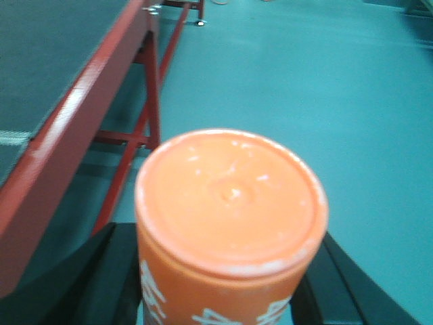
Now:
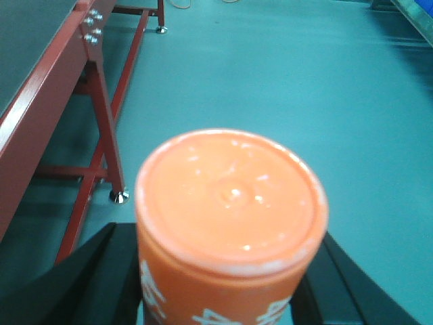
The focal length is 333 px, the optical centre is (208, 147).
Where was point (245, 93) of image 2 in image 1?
[274, 83]
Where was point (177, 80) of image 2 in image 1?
[212, 69]
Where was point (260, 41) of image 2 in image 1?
[293, 38]
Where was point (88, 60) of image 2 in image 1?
[148, 31]
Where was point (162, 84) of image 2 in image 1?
[197, 71]
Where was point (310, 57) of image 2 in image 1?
[340, 54]
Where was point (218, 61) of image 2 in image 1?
[251, 53]
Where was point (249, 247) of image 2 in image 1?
moved
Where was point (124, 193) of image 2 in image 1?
hidden
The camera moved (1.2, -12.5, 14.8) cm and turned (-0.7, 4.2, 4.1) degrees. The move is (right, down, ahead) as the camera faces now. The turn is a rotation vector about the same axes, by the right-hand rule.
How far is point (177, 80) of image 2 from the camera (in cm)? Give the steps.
In image 1: (212, 69)
Lens distortion: small
With the camera's turn undone = (212, 69) rotated by (0.7, -4.2, -4.1) degrees = (182, 65)
Parallax in y = 65 - 80 = -15 px
Pixels from centre = 65 - 147 = -82 px
Depth = (focal length * move down - pixels from centre * move ahead) / parallax = (333 * (-12.5) - (-82) * 14.8) / (-15) = (-4162.5 - (-1213.6)) / (-15) = -2948.9 / (-15) = 196.6 cm
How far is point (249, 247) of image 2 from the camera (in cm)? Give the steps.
In image 1: it moved, so can't triangulate
Estimated depth ≈ 8.1 cm
